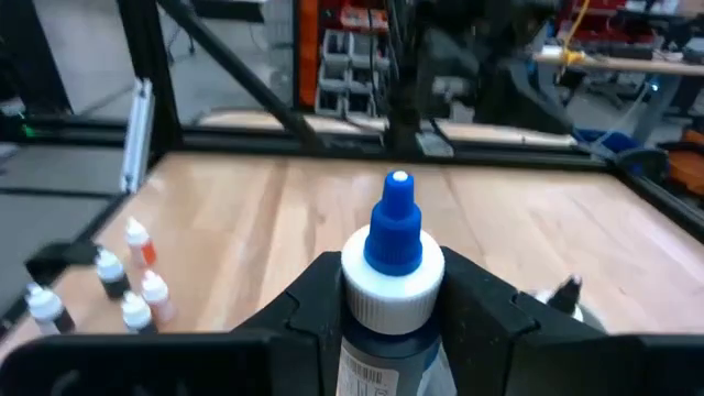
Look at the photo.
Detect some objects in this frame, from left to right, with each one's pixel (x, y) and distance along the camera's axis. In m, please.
1. white bottle with black tip: [45, 307], 0.259 m
2. white bottle with black tip: [110, 271], 0.298 m
3. white bottle with black tip: [136, 314], 0.263 m
4. white bottle with black tip: [155, 294], 0.276 m
5. wooden desk: [230, 233], 0.397 m
6. white bottle with black tip: [565, 298], 0.199 m
7. wooden desk: [657, 66], 2.042 m

